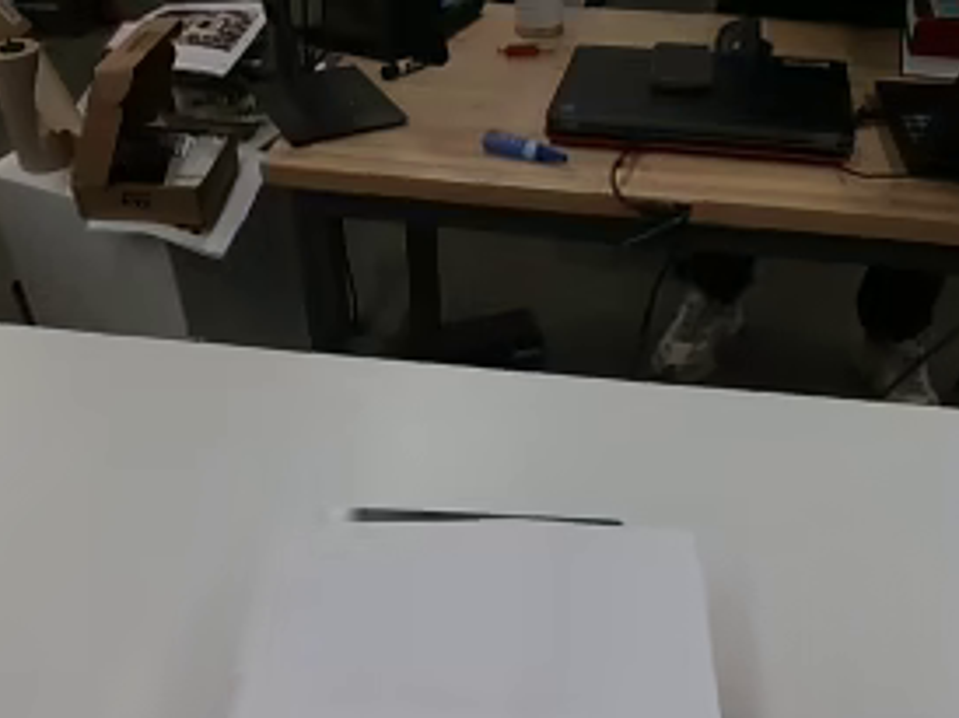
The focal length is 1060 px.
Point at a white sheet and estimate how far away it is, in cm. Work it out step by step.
Pixel: (477, 684)
Endpoints: (243, 681), (715, 681)
Size in the image = 715 - 243 = 472 px
Real size ≈ 21.4 cm
Depth = focal length · real size / size in the image = 1060 · 21.4 / 472 = 48.1 cm
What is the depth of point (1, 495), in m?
0.742
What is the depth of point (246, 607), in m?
0.656
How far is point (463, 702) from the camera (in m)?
0.474
